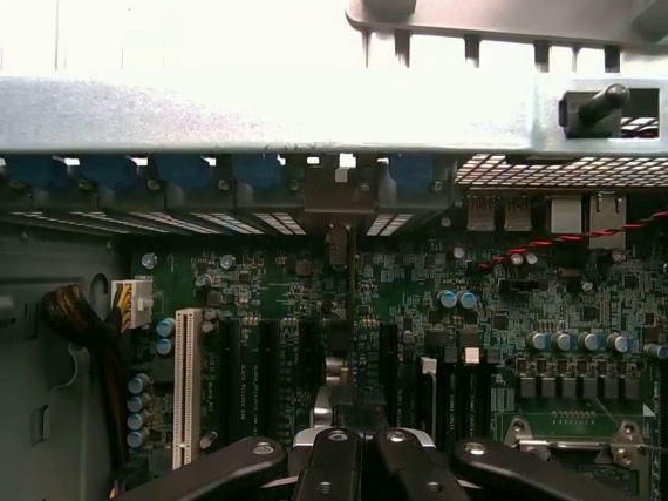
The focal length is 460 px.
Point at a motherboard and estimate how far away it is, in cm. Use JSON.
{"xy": [536, 351], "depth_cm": 23.5}
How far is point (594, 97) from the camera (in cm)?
8.6
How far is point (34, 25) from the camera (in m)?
0.263
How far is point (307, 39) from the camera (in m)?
0.263
